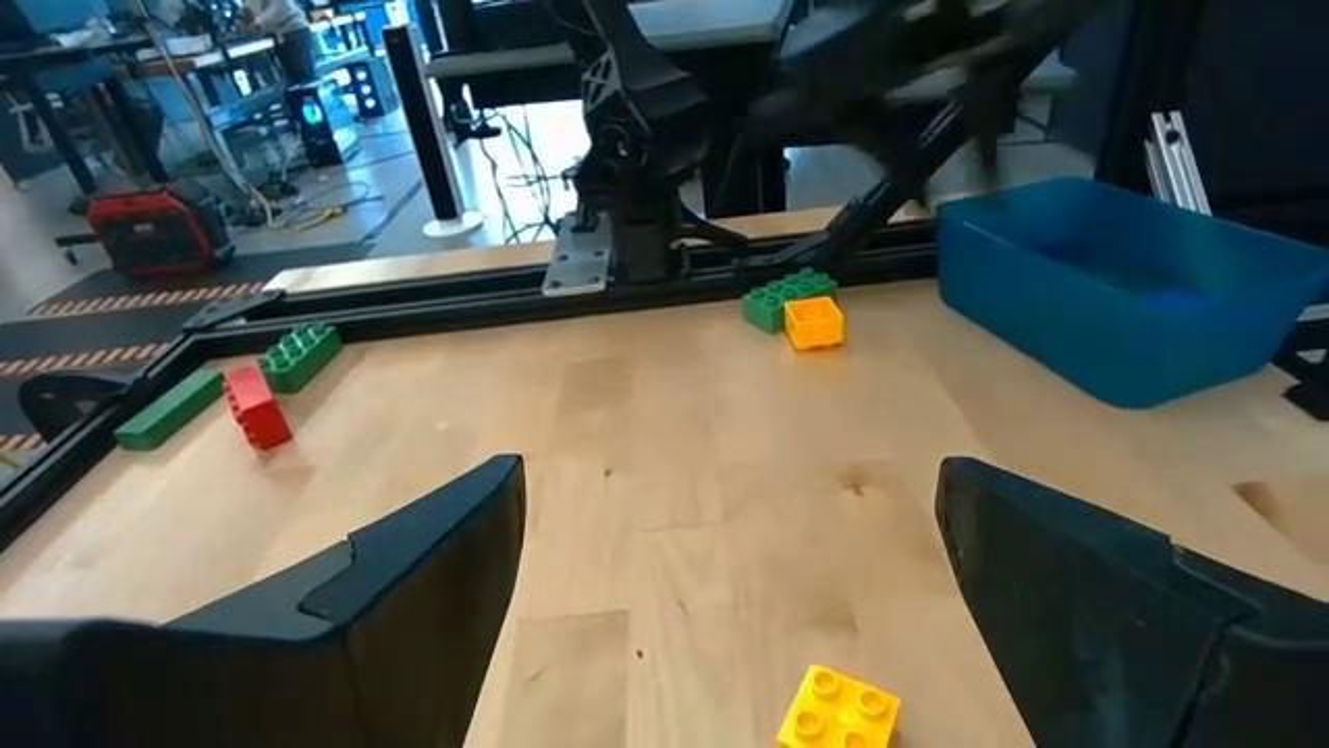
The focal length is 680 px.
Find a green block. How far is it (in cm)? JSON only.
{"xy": [146, 433], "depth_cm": 43.0}
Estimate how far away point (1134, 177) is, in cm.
48.2
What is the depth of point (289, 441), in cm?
42.6
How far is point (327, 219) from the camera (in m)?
3.612
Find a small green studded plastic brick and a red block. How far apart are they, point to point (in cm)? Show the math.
Small green studded plastic brick: pixel (804, 283), depth ~ 48.6 cm
Red block: pixel (252, 402), depth ~ 41.5 cm
Difference in the image plane ~ 36.6 cm
Depth difference = 48.6 - 41.5 = 7.1 cm
Distance = sqrt(difference in the image plane**2 + depth difference**2) = sqrt(36.6**2 + 7.1**2) = 37.3 cm
